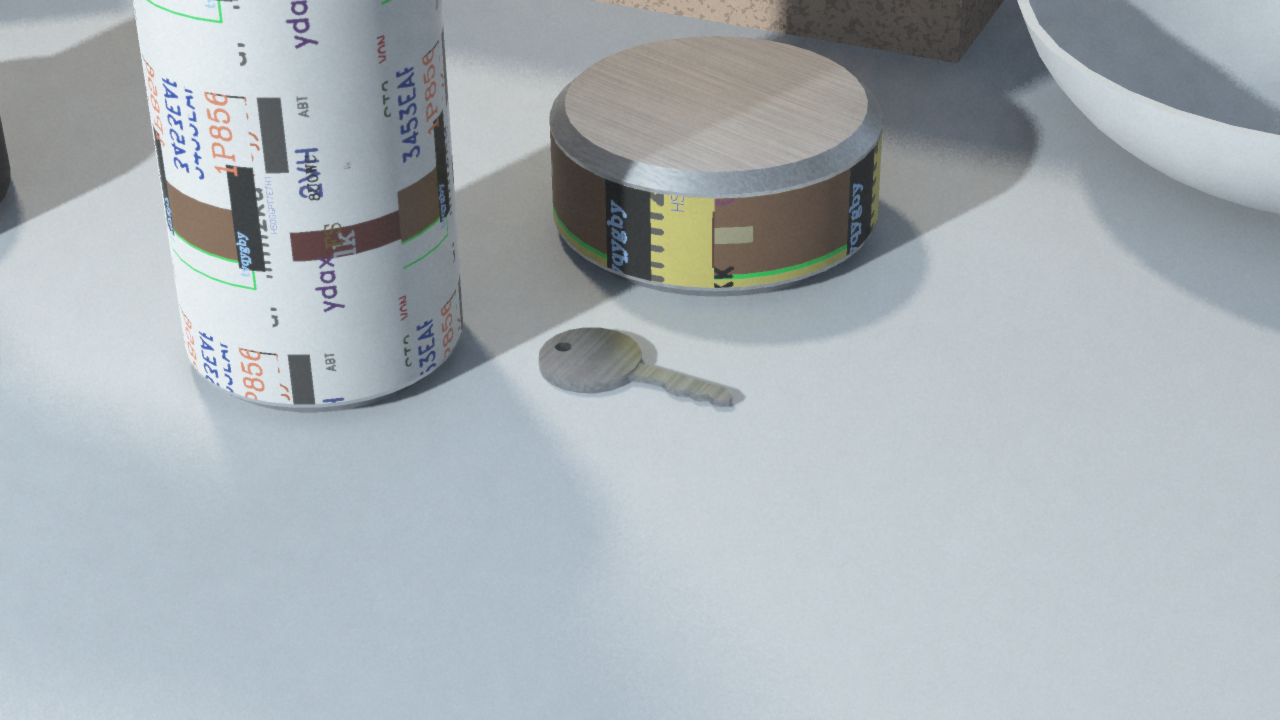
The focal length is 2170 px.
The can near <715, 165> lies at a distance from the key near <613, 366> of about 0.056 m.
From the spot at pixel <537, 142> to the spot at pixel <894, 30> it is 0.120 m.
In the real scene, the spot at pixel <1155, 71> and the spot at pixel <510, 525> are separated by 0.267 m, point to point.
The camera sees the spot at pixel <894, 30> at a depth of 0.651 m.
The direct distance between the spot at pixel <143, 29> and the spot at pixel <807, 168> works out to 0.161 m.
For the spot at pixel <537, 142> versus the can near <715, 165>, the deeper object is the spot at pixel <537, 142>.
